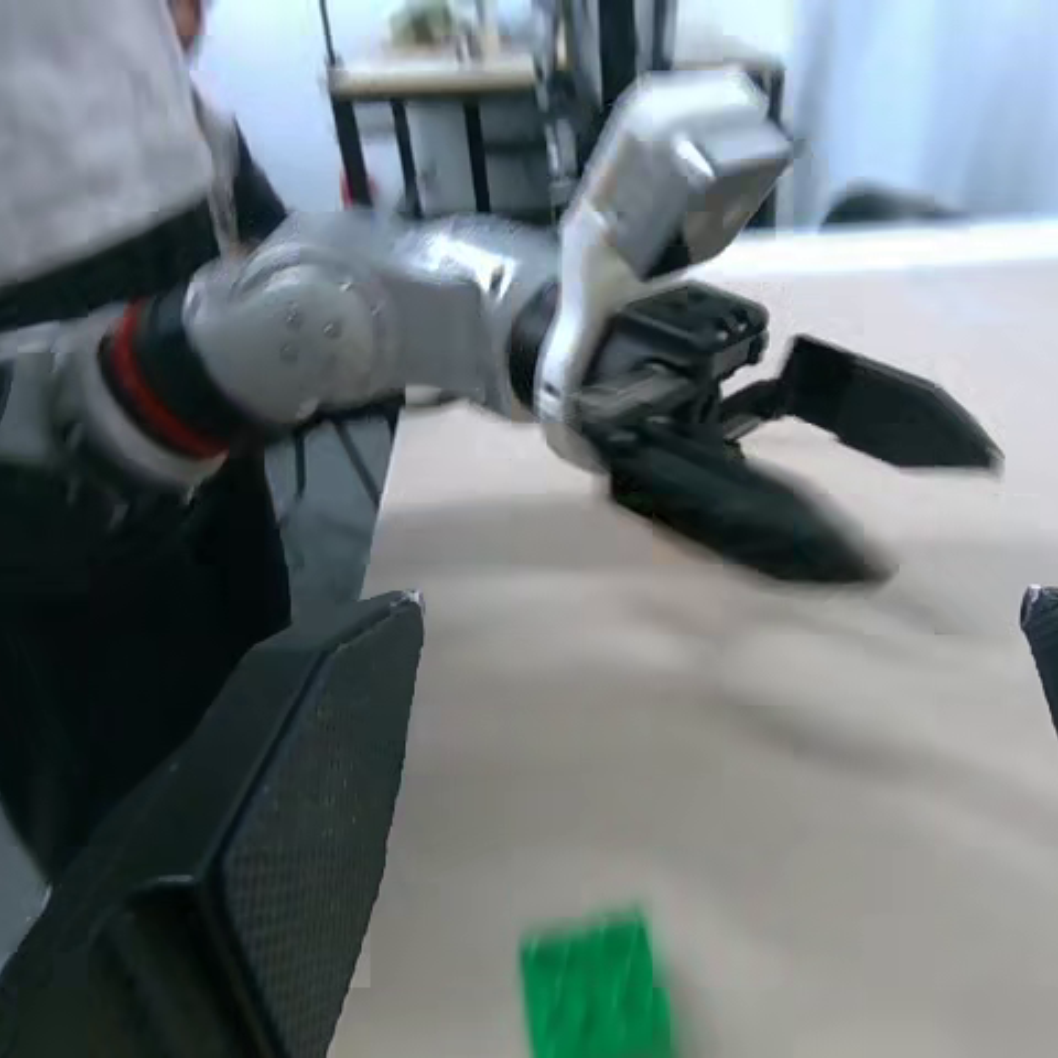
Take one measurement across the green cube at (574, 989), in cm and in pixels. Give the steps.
True size: about 2.9 cm
Edges: (522, 995), (663, 981)
Size in pixels = sqrt((663 - 522)^2 + (995 - 981)^2) = 142 px
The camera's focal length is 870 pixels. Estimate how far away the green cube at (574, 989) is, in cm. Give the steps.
Distance = focal length * true size / size in pixels = 870 * 2.9 / 142 = 17.8 cm
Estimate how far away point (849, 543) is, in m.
0.207
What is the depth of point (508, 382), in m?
0.285
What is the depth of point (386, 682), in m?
0.087
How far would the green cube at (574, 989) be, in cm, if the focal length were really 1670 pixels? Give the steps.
Distance = focal length * true size / size in pixels = 1670 * 2.9 / 142 = 34.1 cm
